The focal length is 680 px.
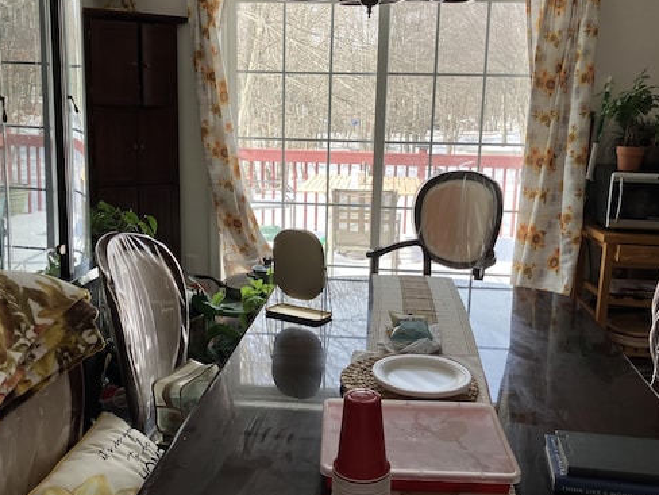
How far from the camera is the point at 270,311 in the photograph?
6.47ft

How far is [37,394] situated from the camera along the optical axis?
1259mm

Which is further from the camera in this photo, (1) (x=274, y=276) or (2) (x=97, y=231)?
(2) (x=97, y=231)

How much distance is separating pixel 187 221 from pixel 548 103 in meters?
2.08

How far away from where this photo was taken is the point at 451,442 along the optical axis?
1.16m

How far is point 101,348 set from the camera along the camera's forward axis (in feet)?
4.54

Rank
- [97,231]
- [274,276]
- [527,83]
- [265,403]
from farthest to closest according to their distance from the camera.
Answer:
1. [527,83]
2. [97,231]
3. [274,276]
4. [265,403]

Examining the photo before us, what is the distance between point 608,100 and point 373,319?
7.00 ft

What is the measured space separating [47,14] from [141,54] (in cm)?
111

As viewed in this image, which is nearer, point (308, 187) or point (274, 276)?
point (274, 276)

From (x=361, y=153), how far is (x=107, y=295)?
2477 mm

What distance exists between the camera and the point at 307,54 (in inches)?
149

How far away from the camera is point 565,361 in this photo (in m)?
1.67

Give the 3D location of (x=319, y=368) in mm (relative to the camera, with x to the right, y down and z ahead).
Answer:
(-24, 280, 1584)

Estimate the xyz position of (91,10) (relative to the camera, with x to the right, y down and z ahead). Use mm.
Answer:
(-1186, -1179, 3364)

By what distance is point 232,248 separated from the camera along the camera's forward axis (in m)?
3.92

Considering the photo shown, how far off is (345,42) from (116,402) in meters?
2.45

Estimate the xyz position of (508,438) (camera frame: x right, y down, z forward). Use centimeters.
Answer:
(32, 35, 125)

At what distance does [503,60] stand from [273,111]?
128 centimetres

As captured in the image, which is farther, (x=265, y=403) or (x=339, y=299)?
(x=339, y=299)

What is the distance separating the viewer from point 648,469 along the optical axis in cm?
108

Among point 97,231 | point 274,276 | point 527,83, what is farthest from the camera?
point 527,83

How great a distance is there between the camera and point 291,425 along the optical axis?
130cm
